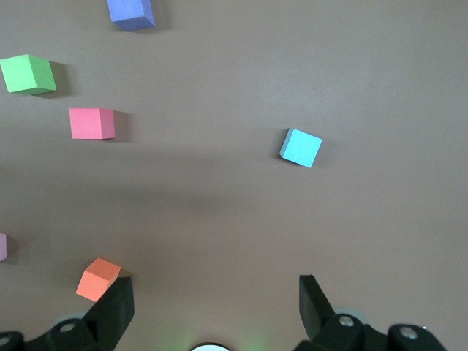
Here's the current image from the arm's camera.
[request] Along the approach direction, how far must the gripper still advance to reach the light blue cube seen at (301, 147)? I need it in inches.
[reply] 15.1
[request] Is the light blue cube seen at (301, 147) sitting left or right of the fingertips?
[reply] right
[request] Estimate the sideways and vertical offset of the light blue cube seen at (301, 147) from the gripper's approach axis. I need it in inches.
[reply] right 5.5, then up 2.8
